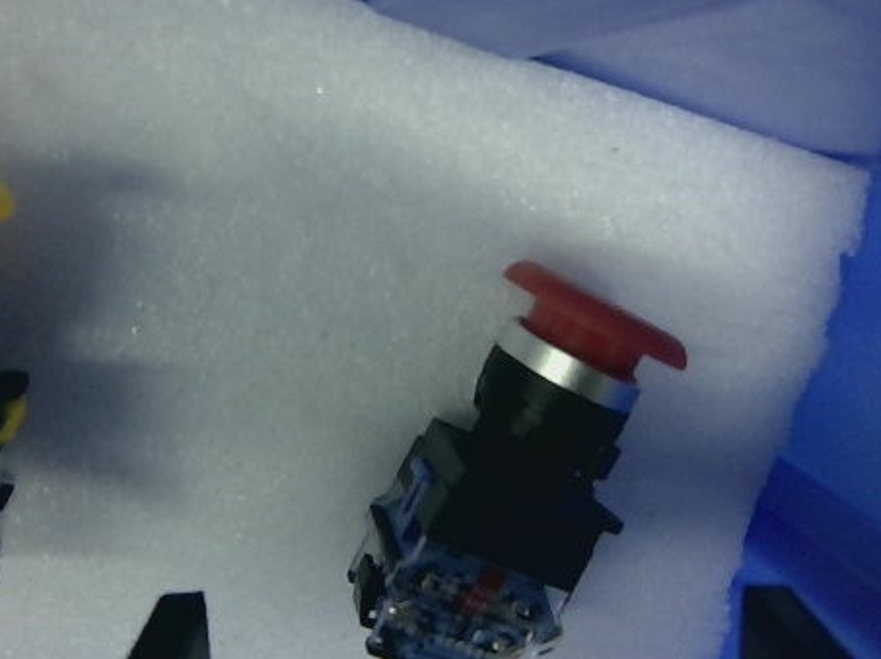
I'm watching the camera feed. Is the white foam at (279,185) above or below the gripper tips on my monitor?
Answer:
above
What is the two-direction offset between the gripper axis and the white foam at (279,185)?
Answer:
left 36mm and up 76mm
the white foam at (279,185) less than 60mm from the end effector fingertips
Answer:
no
